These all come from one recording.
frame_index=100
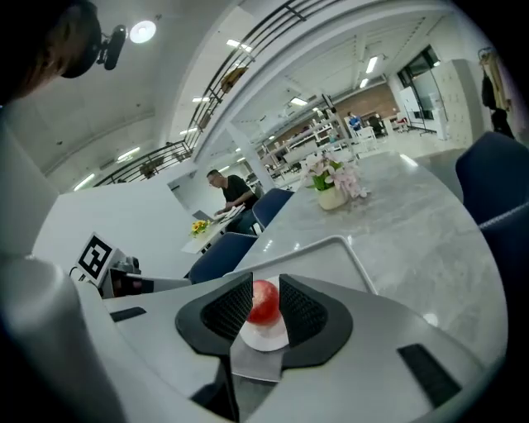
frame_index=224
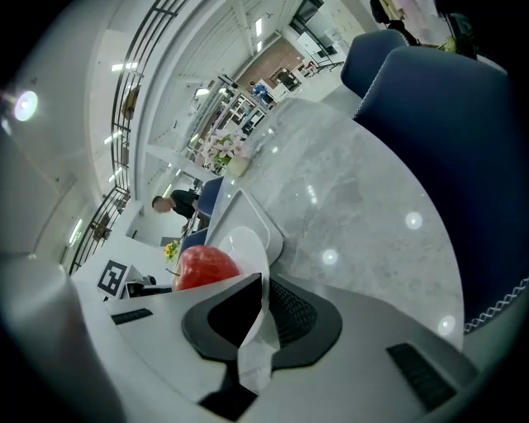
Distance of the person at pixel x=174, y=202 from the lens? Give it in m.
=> ~1.42 m
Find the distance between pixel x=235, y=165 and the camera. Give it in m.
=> ~0.49 m
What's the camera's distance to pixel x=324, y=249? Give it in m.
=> ~0.15 m
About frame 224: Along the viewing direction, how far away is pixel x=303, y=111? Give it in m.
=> ~0.35 m
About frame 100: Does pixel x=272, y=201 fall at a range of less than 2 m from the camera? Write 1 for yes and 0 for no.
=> 1
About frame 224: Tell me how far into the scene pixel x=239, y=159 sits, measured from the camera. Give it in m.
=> ~0.48 m
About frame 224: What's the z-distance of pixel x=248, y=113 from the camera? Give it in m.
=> ~2.03 m
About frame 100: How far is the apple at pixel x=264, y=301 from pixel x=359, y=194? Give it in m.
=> ~0.44 m
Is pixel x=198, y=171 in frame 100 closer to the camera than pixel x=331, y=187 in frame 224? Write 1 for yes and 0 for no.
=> 0
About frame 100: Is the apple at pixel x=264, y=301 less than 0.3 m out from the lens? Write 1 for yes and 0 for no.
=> 1
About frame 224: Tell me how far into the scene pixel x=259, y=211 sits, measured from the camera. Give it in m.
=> ~0.25 m
